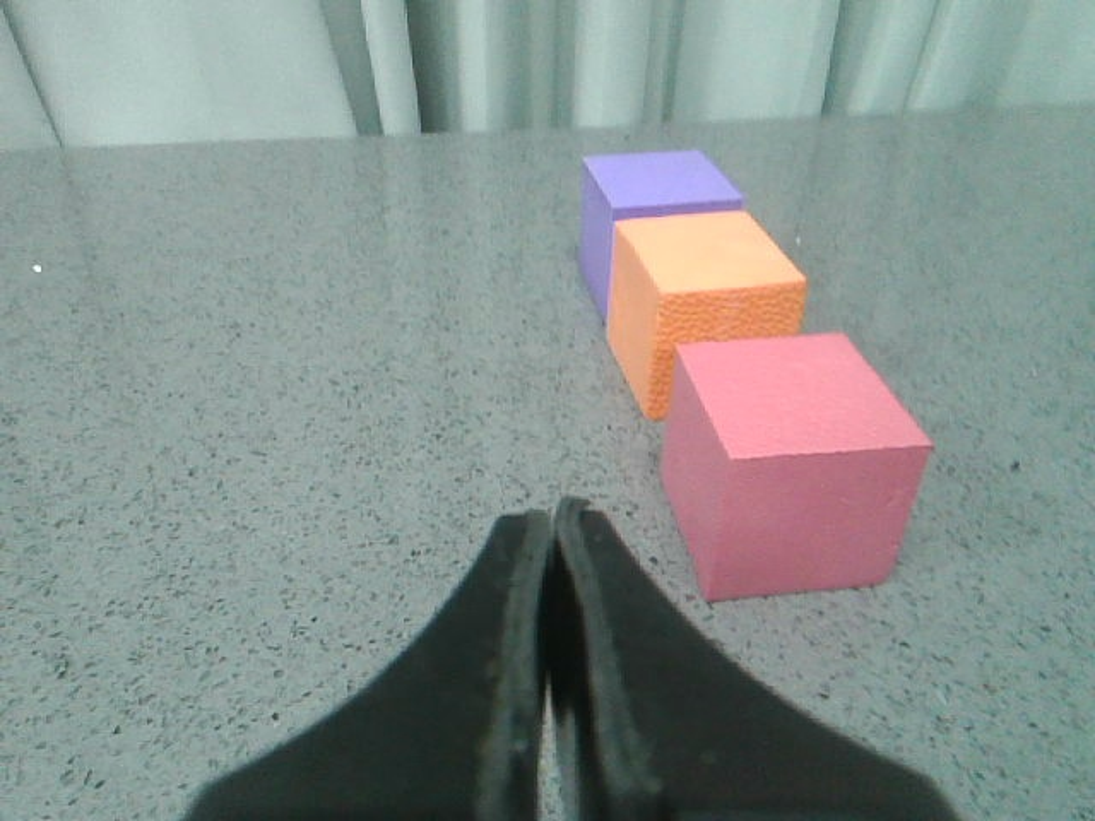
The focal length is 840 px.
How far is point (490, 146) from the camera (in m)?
0.589
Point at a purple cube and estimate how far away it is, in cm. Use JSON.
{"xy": [656, 183], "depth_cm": 39.2}
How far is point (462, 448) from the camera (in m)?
0.324
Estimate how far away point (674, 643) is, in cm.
8.2
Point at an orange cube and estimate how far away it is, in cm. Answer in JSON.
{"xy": [697, 277], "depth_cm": 31.6}
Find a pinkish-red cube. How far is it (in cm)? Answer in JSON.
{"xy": [793, 454], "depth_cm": 23.4}
